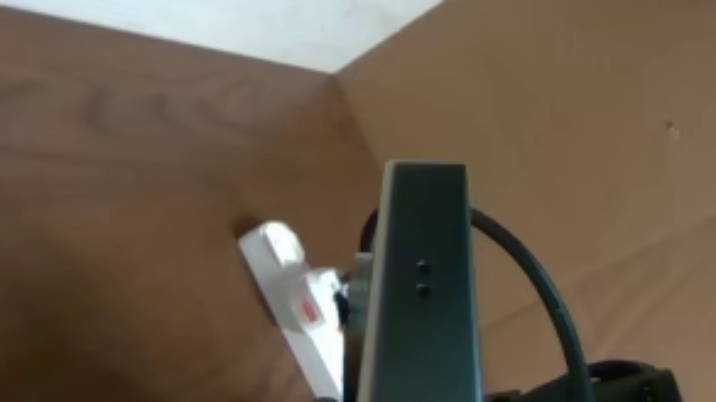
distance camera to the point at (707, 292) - 93.9 centimetres
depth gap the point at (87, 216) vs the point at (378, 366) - 47.6 centimetres
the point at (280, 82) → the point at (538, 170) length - 34.6 centimetres
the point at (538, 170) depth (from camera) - 102.1 centimetres
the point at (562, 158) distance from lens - 100.7 centimetres
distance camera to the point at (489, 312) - 104.9 centimetres
